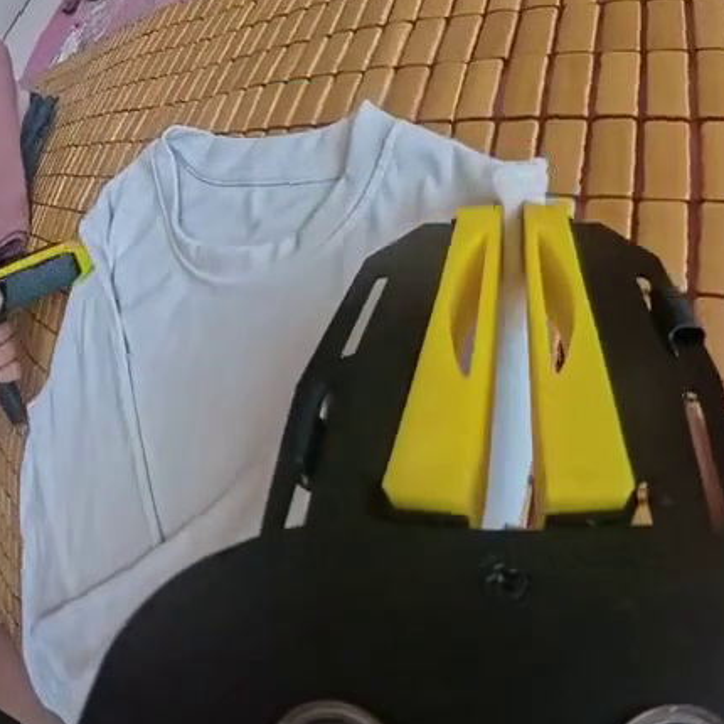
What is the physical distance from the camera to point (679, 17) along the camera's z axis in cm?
14.2

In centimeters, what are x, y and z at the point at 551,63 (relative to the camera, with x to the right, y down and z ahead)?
(8.6, -14.1, 18.1)

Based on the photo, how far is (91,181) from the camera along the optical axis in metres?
0.445

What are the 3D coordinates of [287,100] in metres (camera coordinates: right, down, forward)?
(-0.058, -0.166, 0.284)

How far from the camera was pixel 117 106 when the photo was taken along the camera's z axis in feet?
1.510

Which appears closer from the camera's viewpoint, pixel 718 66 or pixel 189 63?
pixel 718 66

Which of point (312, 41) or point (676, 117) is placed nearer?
point (676, 117)

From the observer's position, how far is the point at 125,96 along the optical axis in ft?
1.488

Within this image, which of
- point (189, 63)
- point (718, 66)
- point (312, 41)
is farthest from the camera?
point (189, 63)

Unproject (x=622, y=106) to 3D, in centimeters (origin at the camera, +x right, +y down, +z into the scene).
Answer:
(10.9, -10.6, 15.9)

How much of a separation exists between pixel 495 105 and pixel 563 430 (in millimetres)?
187

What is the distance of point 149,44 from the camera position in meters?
0.462

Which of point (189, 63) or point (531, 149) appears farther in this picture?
point (189, 63)

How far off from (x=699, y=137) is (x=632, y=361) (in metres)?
0.142

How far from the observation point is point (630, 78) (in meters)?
0.157

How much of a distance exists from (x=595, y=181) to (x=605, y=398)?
138mm

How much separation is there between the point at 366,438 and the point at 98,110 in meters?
0.604

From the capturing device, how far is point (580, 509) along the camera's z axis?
0.200ft

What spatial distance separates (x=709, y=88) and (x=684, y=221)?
2.59 inches

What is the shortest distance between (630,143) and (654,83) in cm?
3.4

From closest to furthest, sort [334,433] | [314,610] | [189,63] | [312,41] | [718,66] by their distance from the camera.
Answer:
[314,610]
[334,433]
[718,66]
[312,41]
[189,63]

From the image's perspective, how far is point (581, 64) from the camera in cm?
17.1

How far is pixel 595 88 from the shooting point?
0.168 m
